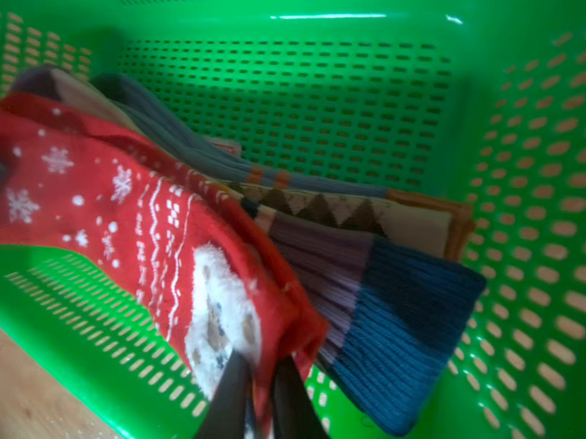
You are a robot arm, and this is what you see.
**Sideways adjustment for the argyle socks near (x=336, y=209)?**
Around 1.5in right.

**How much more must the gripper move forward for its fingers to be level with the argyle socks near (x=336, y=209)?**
About 2.3in along the axis.

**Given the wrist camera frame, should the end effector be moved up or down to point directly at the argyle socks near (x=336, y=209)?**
Needs to go up.

